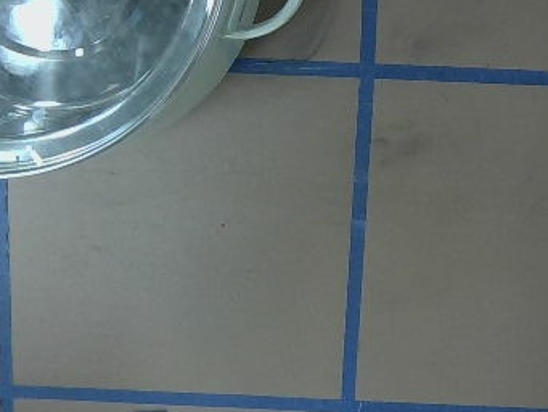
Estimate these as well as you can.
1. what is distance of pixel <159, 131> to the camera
Looks like 501 millimeters.
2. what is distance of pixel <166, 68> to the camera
Looks like 364 millimeters.
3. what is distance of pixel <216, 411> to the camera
Looks like 550 millimeters.
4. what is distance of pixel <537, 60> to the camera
Looks like 463 millimeters.
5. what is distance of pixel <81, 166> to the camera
Looks like 513 millimeters.
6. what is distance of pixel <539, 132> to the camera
Looks like 475 millimeters.
